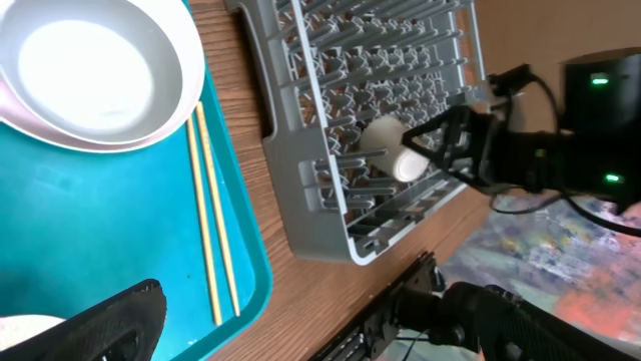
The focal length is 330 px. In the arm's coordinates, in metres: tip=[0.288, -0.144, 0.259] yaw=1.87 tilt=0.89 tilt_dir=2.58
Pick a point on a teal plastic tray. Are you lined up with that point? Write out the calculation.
Teal plastic tray: at (101, 229)
Where the gripper would land if lowered straight down: (113, 233)
Error right in the image ≈ -0.009 m
Error up in the image ≈ 0.004 m
Image right, in the arm's axes = (cos(yaw), sin(yaw)) = (cos(1.87), sin(1.87)) = (-0.295, 0.956)
Image up, in the arm's axes = (-sin(yaw), cos(yaw)) = (-0.956, -0.295)
Move = error right × image right + error up × image up = -0.009 × (-0.295, 0.956) + 0.004 × (-0.956, -0.295) = (-0.001, -0.010) m
New position = tip + move = (0.288, -0.144) + (-0.001, -0.010) = (0.287, -0.154) m
Distance to move = √((-0.001)² + (-0.010)²) = 0.010 m
Lined up (within 0.02 m)? 0.010 < 0.02, so yes
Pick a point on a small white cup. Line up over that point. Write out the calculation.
Small white cup: at (402, 163)
Where the gripper would land if lowered straight down: (113, 233)
Error right in the image ≈ 0.302 m
Error up in the image ≈ 0.083 m
Image right, in the arm's axes = (cos(yaw), sin(yaw)) = (cos(1.87), sin(1.87)) = (-0.295, 0.956)
Image up, in the arm's axes = (-sin(yaw), cos(yaw)) = (-0.956, -0.295)
Move = error right × image right + error up × image up = 0.302 × (-0.295, 0.956) + 0.083 × (-0.956, -0.295) = (-0.168, 0.264) m
New position = tip + move = (0.288, -0.144) + (-0.168, 0.264) = (0.120, 0.120) m
Distance to move = √((-0.168)² + 0.264²) = 0.313 m
Lined up before the move (within 0.02 m)? 0.313 ≥ 0.02, so no
